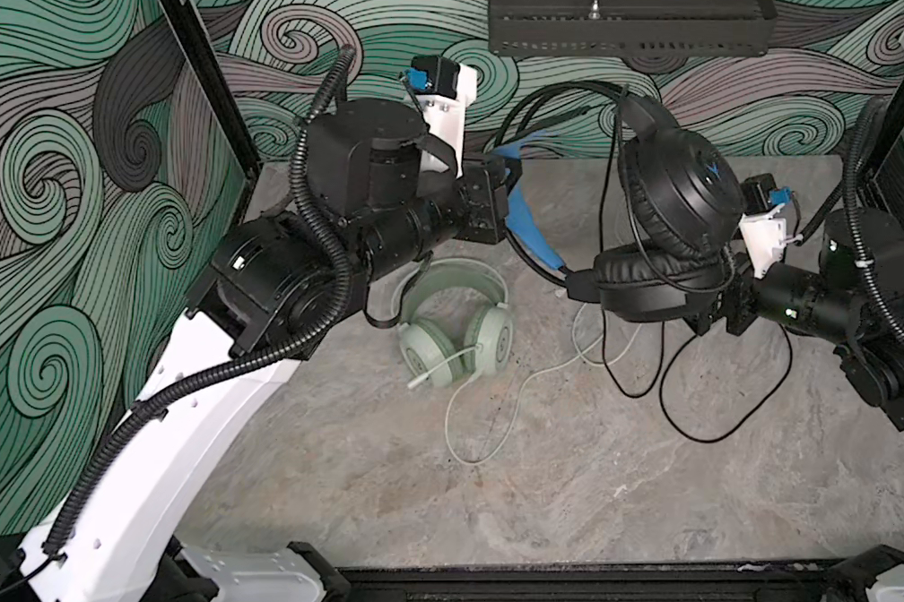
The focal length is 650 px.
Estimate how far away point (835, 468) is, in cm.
87.1
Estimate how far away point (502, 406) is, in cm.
93.3
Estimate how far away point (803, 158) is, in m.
1.278
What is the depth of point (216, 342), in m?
0.382
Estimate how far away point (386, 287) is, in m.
1.045
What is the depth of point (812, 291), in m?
0.593
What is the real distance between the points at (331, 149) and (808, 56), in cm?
98.6
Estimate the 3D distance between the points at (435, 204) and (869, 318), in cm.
36.6
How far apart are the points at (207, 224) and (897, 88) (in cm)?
124.1
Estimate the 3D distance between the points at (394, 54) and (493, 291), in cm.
45.0
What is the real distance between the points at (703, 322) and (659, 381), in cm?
36.1
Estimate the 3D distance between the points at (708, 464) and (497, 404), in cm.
30.0
